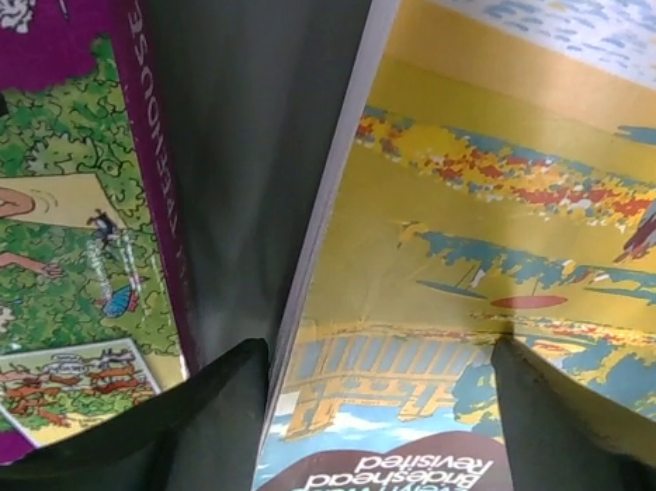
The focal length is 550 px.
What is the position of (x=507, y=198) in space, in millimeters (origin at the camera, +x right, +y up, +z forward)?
(35, 9, 104)

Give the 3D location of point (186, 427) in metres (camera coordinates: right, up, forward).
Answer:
(-0.023, -0.030, 0.089)

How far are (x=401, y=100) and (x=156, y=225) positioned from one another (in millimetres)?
47

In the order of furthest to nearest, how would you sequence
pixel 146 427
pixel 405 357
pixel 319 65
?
pixel 405 357, pixel 319 65, pixel 146 427

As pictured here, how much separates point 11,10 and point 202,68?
0.040 meters

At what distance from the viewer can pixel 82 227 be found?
96mm

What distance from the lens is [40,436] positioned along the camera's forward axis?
13.3cm

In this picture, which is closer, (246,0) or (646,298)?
(246,0)

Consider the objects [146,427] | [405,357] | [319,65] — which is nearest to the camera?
[146,427]

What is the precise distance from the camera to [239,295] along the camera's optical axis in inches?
5.93

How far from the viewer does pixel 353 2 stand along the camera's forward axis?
0.104 meters

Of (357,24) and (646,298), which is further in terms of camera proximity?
(646,298)

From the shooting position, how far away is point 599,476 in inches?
2.78

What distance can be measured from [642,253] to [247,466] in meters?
0.102

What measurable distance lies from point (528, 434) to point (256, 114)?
0.286 ft

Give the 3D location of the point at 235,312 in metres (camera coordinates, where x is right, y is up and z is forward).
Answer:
(-0.025, -0.019, 0.154)

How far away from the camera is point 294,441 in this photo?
0.154 metres

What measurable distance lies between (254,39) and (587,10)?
0.195 feet

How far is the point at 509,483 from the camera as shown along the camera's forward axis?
7.35 inches

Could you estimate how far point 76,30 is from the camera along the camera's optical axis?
7.6 cm

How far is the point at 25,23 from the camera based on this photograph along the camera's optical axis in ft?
0.248

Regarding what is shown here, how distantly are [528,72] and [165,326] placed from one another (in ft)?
0.268
